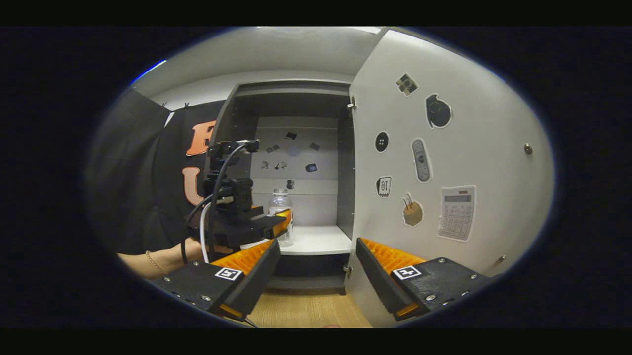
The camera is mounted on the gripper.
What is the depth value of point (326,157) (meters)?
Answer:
Approximately 0.602 m
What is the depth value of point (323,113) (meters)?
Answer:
Approximately 0.523 m
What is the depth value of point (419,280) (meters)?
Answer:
Approximately 0.054 m
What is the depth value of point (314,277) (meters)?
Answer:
Approximately 0.428 m
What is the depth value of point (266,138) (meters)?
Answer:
Approximately 0.577 m
